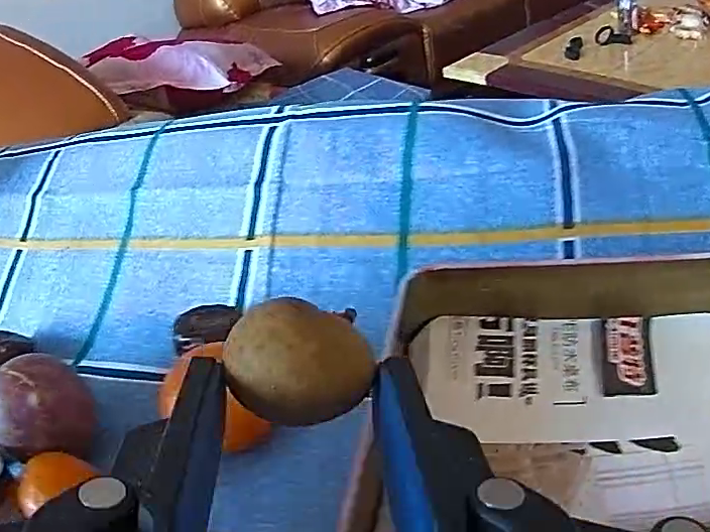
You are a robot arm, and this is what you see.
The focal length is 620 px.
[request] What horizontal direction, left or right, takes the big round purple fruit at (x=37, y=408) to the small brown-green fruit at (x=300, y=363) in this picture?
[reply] right
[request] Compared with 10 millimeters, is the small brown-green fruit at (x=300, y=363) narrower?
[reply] no
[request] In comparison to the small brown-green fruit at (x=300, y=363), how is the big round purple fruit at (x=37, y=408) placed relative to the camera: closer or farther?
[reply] farther
